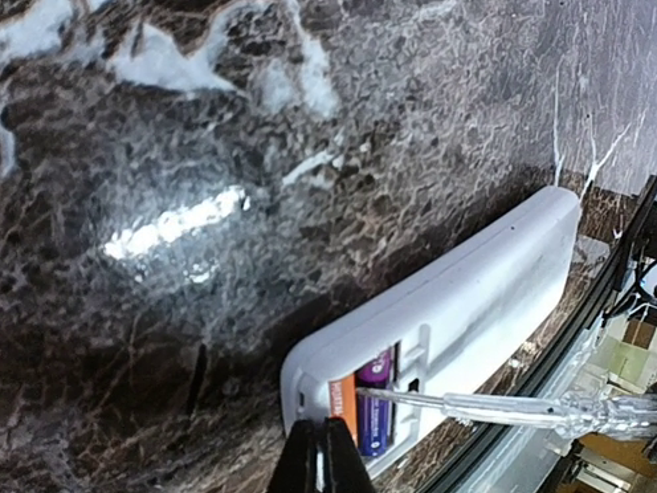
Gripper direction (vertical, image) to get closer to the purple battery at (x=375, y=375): up.
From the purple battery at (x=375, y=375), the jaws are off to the left as seen in the photo.
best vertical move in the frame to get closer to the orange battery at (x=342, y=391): up
